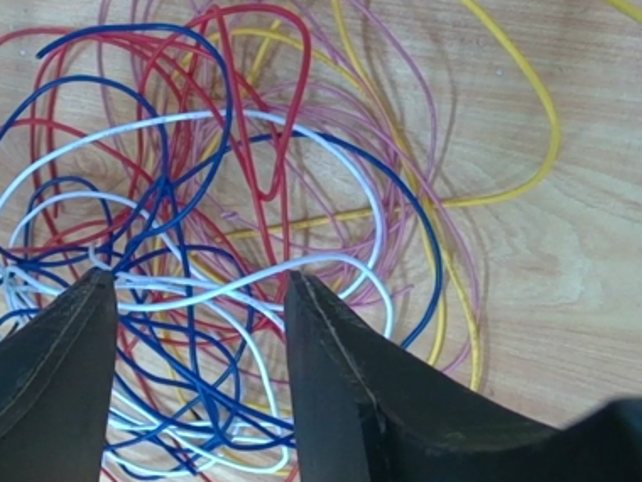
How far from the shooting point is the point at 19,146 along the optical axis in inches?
10.68

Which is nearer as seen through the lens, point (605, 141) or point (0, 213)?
point (605, 141)

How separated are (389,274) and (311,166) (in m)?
0.041

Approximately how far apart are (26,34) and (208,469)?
0.183m

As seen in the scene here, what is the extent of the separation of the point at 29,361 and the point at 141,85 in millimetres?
165

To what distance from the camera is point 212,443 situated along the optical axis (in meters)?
0.276

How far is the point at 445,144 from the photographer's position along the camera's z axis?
21.3 centimetres

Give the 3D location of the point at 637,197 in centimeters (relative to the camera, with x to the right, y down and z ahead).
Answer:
(8.0, -1.2, 20.1)

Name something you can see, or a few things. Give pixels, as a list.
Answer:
- cables (217,205)

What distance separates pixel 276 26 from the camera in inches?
8.58

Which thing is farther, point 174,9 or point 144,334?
point 144,334

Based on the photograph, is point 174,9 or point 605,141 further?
point 174,9

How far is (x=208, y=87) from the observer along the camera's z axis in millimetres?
232

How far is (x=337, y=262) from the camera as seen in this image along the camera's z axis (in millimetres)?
238

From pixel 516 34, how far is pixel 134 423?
7.82 inches

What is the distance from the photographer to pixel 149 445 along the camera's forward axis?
0.298 meters

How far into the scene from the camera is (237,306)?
25.8 centimetres

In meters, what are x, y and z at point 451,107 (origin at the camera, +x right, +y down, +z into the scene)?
(0.035, -0.037, 0.209)
